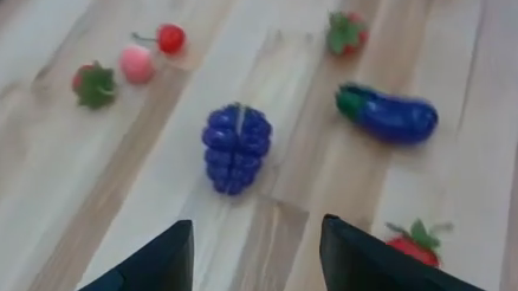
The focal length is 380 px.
Operator: Which of the strawberry at x=345, y=36 or the eggplant leaves more empty space between itself and the top of the image?
Robot: the eggplant
Operator: If the gripper is at the image centre, which way, right or left, must it move in the image to get away from the strawberry at x=345, y=36?
Robot: left
Operator: Is the eggplant closest to the left or right edge of the photo?
Robot: right
